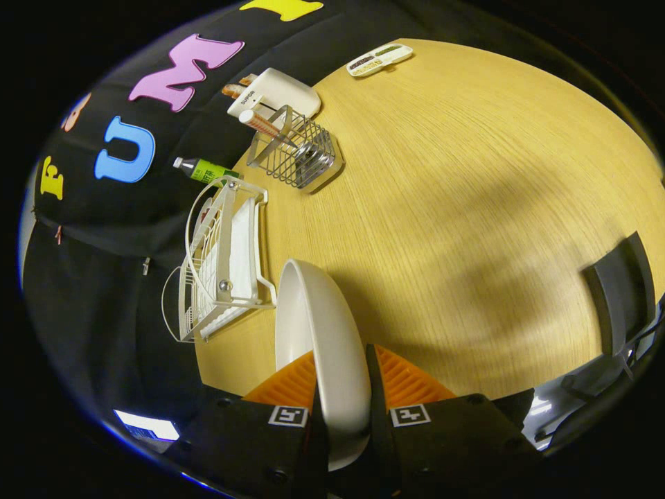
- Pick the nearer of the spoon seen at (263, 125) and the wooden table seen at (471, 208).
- the wooden table
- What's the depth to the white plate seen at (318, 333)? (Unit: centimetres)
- roughly 9.6 cm
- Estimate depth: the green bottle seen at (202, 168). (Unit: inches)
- roughly 19.4 in
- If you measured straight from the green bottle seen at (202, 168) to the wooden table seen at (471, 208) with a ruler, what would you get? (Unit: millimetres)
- roughly 604 mm
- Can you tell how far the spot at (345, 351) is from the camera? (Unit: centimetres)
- roughly 9.1 cm
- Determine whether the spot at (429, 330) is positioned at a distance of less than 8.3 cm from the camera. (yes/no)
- no
